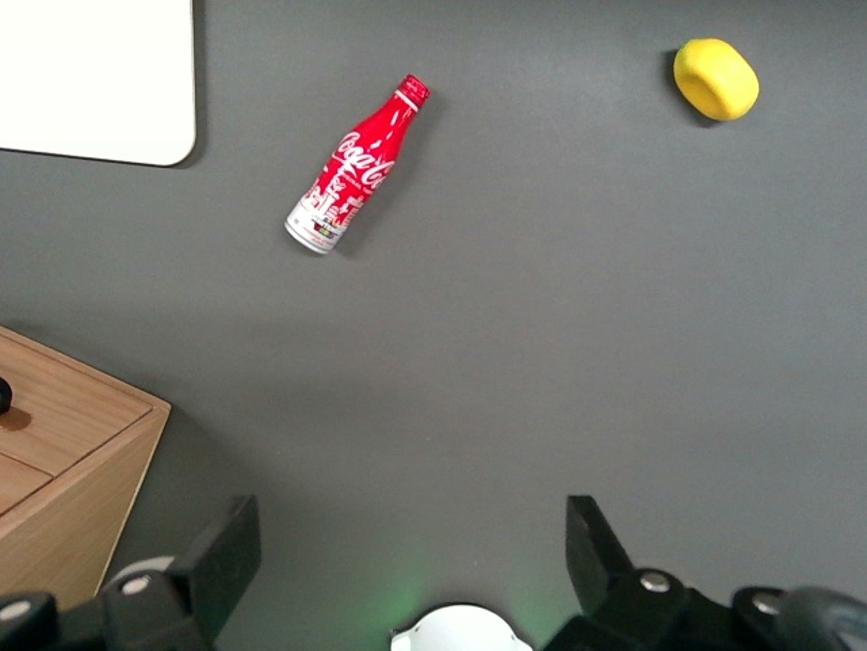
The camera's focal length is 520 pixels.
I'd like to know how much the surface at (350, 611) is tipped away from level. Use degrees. Around 0°.
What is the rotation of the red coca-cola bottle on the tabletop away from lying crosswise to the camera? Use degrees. Around 51°.
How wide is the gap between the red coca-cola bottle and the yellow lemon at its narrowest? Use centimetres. Around 22 cm.
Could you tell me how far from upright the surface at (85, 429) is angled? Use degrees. Around 0°.
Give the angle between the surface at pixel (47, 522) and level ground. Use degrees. Around 90°.
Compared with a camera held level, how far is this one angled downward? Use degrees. Around 74°.
